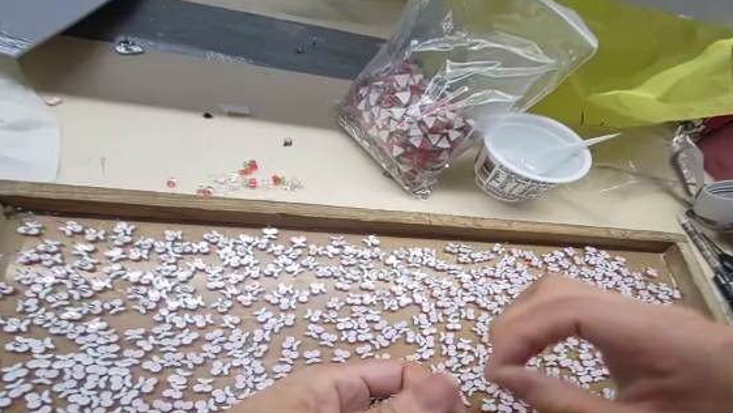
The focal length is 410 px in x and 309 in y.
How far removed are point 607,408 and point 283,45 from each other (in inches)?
16.99

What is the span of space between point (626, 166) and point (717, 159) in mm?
116

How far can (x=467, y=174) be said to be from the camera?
360mm

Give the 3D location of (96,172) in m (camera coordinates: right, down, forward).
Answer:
(-0.167, -0.024, 0.289)

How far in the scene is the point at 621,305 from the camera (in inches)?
4.87

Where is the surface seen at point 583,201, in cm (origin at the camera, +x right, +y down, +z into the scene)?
(19.2, -0.5, 36.2)

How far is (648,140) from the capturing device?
17.06 inches

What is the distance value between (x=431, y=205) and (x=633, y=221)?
0.633 feet

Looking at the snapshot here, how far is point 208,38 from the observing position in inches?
16.13

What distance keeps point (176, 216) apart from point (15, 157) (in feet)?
0.341

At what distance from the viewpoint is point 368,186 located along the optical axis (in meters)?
0.324

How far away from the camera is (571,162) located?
333 mm

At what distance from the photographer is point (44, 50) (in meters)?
0.363

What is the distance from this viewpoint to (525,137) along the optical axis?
13.48 inches

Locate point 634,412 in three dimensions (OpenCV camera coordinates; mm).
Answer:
(87, 87, 111)

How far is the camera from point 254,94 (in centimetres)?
37.2

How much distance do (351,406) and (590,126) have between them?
1.256 ft
